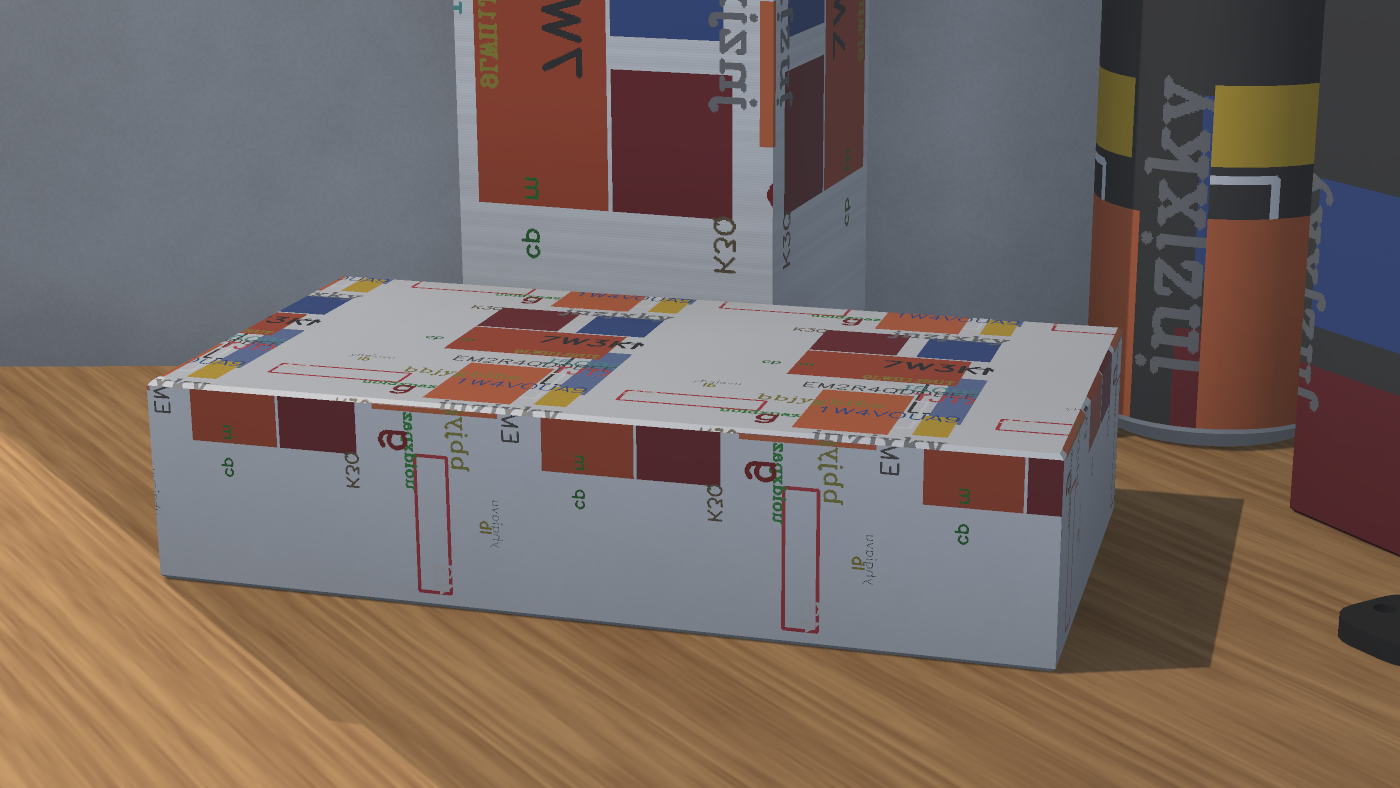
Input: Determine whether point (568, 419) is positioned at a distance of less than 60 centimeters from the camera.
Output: yes
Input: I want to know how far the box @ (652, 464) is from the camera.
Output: That's 39.2 centimeters.
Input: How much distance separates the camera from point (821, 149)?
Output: I'd say 48.8 centimeters.
